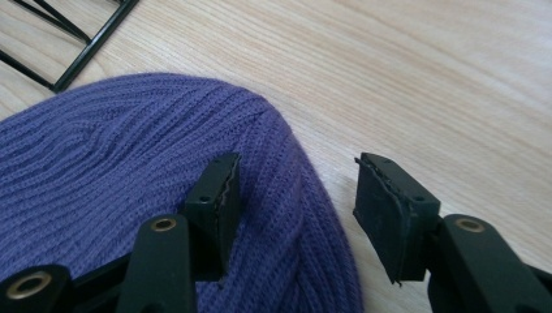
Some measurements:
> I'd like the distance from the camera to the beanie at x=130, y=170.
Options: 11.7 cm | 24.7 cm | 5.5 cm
11.7 cm
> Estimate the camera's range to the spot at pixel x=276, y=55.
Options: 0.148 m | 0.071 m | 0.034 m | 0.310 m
0.148 m
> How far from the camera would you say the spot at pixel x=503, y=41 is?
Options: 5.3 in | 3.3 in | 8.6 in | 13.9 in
5.3 in
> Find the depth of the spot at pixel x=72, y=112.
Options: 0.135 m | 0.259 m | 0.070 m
0.135 m
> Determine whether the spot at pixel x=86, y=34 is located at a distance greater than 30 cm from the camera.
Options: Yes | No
No
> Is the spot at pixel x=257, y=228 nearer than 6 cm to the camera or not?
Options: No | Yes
No
